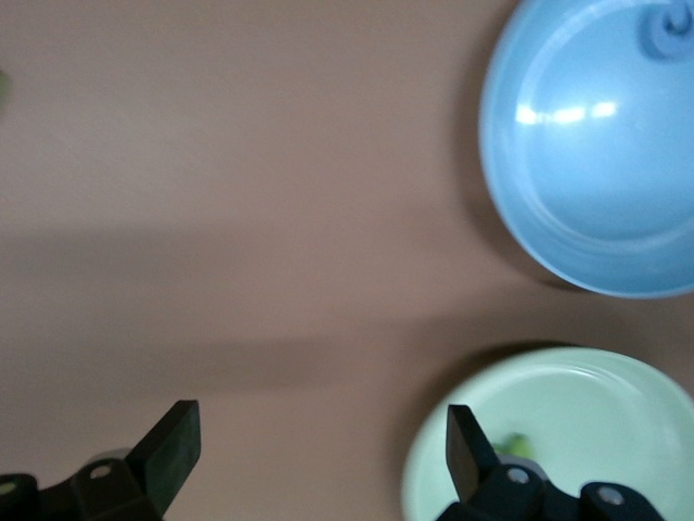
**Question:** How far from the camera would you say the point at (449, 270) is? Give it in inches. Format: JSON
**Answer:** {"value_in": 10.5}

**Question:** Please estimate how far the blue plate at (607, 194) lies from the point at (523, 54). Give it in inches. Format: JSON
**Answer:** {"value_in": 3.8}

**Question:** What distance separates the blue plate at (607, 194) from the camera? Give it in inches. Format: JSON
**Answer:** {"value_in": 9.9}

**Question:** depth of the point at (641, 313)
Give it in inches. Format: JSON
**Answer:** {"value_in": 10.7}

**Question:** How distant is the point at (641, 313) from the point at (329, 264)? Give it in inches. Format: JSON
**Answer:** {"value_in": 8.1}

